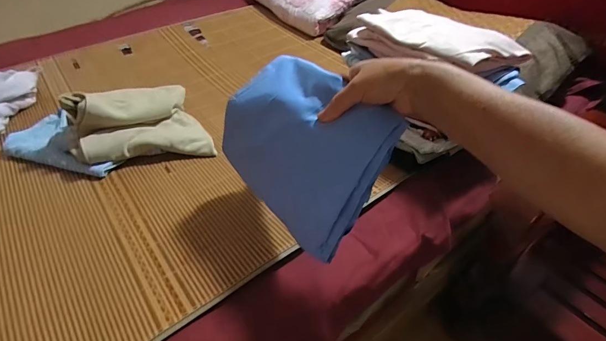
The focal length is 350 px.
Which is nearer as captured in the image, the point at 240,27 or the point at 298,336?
the point at 298,336

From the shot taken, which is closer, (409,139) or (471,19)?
(409,139)

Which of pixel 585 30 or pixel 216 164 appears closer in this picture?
pixel 216 164

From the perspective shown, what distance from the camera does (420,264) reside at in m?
0.608

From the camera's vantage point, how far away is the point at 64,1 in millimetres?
1445

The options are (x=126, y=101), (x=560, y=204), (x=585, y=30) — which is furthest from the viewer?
(x=585, y=30)

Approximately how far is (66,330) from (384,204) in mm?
493

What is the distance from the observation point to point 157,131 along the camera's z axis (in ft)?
2.323

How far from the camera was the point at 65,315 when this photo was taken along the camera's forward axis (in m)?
0.462

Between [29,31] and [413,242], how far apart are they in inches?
63.68

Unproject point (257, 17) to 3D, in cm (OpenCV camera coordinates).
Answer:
(-15.8, -52.9, 122.2)

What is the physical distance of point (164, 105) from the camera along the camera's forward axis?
744mm

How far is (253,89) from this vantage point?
0.504 meters

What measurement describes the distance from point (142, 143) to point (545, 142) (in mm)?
635

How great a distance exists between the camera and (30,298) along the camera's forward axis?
18.96 inches

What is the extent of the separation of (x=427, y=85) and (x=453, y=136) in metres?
0.059

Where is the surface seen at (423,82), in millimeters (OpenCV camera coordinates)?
(122, -89, 353)

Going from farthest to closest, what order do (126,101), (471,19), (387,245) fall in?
(471,19) > (126,101) > (387,245)

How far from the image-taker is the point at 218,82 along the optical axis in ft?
3.128

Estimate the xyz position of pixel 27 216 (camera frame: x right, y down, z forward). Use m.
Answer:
(-0.457, 0.078, 0.593)

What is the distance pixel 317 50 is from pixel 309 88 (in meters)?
0.681

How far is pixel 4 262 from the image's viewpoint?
0.525 metres

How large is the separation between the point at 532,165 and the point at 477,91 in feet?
0.269
